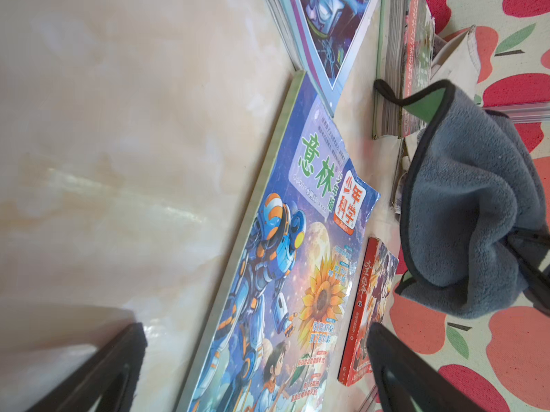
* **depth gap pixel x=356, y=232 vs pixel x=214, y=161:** 0.169 m.
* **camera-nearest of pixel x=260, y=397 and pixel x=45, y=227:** Pixel x=45, y=227.
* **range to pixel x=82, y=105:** 0.068 m.
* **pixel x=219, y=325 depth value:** 0.124 m.
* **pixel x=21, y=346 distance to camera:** 0.064 m.
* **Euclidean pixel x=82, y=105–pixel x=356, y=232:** 0.273 m.
